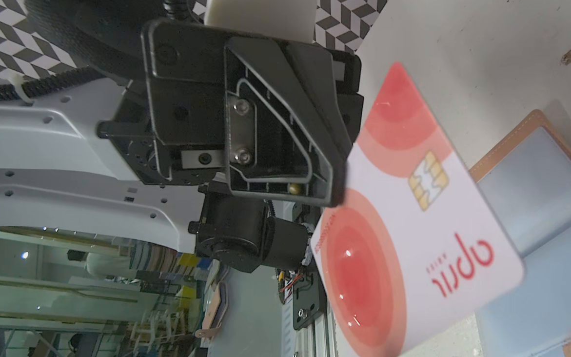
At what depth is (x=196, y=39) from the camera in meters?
0.15

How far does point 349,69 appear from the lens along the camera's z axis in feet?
0.62

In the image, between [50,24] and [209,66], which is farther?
[50,24]

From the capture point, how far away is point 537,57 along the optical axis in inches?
8.26

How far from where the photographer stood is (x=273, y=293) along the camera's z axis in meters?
0.51

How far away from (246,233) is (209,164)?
0.22 metres

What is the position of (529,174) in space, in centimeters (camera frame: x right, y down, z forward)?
(16.3, -0.3, 19.0)

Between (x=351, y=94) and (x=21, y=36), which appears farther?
(x=21, y=36)

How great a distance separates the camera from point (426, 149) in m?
0.08

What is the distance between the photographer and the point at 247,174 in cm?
15.5

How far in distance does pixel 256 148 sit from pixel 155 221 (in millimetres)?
266

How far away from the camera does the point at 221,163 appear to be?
17.8 centimetres

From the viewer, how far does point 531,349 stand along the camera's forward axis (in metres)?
0.16

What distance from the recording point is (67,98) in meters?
0.30

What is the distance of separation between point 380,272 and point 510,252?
0.148 feet

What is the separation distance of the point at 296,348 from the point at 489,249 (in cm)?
39.0

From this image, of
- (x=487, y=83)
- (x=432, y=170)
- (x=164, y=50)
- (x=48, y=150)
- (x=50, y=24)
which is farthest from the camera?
(x=48, y=150)

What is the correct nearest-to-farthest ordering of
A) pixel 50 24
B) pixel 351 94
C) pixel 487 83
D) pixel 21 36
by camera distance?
pixel 351 94
pixel 50 24
pixel 487 83
pixel 21 36

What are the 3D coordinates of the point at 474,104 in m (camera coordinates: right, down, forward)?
(0.160, -0.059, 0.252)

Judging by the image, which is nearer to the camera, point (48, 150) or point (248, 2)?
point (248, 2)

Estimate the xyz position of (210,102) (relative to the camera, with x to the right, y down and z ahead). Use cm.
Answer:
(-3.2, -3.3, 16.7)

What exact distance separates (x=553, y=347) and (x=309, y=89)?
182mm

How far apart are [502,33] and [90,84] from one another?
0.33m
